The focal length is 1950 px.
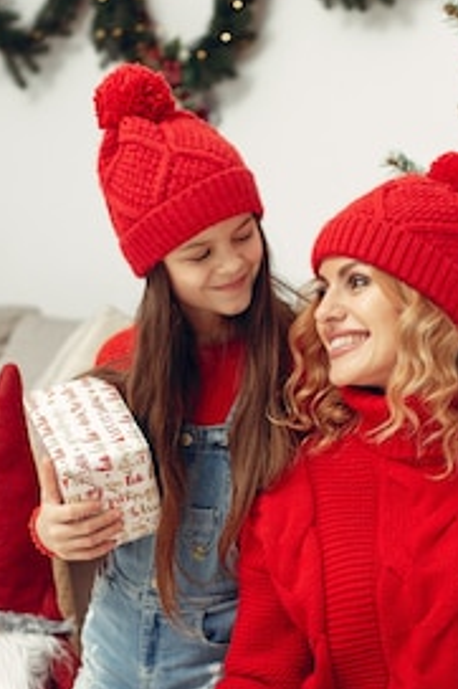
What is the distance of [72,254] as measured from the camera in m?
4.76

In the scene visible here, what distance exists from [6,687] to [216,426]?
19.5 inches

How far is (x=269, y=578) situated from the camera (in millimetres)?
2168

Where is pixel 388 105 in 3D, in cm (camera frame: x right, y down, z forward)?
(31, -46, 381)

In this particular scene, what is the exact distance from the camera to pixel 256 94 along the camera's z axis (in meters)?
4.17

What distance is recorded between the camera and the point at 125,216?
2.24 meters

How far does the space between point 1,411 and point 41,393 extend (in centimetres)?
27

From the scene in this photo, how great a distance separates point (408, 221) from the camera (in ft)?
6.85

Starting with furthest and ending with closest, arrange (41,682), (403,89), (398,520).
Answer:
(403,89), (41,682), (398,520)

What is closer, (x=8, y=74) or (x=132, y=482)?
(x=132, y=482)

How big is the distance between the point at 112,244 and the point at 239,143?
535 millimetres

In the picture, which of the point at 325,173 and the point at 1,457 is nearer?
the point at 1,457

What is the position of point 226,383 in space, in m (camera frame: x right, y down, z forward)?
(0.00, 0.05, 2.30)

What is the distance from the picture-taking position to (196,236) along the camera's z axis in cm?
221

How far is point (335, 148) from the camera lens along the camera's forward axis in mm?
3951

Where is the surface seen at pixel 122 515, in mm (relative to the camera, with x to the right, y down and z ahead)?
(-118, 189, 2163)

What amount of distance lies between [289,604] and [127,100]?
608 mm

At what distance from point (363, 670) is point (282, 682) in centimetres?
10

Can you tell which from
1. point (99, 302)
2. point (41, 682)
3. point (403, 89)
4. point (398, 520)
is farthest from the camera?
point (99, 302)

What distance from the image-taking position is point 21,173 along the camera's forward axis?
16.2ft

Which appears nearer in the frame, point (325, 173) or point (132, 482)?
point (132, 482)

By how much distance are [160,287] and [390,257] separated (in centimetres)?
31

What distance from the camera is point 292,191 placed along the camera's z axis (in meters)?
4.05
